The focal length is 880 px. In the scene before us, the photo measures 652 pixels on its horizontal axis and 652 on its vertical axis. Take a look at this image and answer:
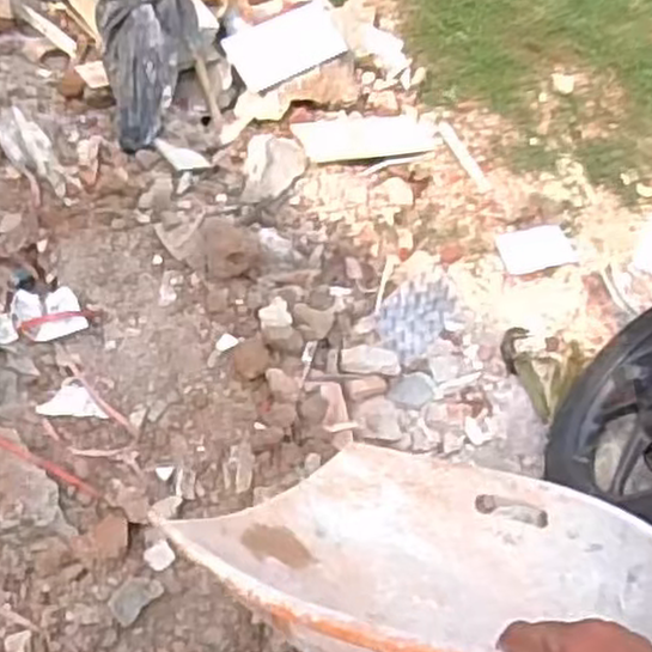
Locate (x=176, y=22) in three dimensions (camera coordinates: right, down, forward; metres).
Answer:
(-0.264, -0.537, 1.537)

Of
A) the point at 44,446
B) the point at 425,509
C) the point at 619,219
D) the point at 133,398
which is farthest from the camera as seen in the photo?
the point at 619,219

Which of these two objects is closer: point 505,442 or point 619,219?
point 505,442

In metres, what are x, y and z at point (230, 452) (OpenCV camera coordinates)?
(-0.147, 0.194, 1.351)

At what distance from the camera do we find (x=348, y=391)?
1.47m

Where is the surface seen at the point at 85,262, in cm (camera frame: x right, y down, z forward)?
(-40.0, -10.5, 145.6)

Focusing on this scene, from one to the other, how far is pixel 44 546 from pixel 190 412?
0.34 meters

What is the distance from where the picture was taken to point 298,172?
171.7 centimetres

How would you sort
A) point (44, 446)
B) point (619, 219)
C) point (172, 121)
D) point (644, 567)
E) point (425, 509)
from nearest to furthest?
point (644, 567), point (425, 509), point (44, 446), point (172, 121), point (619, 219)

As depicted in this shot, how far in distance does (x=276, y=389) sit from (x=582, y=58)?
3.753ft

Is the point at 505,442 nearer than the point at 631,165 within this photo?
Yes

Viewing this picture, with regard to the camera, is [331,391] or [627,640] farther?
[331,391]

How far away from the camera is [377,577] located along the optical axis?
89.3 cm

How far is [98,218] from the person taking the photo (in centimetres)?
146.1

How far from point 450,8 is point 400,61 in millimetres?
240

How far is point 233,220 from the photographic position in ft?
4.88

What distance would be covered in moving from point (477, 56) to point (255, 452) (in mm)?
1141

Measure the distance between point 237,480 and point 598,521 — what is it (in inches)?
23.22

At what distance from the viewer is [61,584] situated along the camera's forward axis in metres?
1.15

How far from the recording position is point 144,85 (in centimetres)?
150.6

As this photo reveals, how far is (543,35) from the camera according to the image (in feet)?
6.67

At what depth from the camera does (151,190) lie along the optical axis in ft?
4.87

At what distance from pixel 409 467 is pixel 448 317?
651 mm
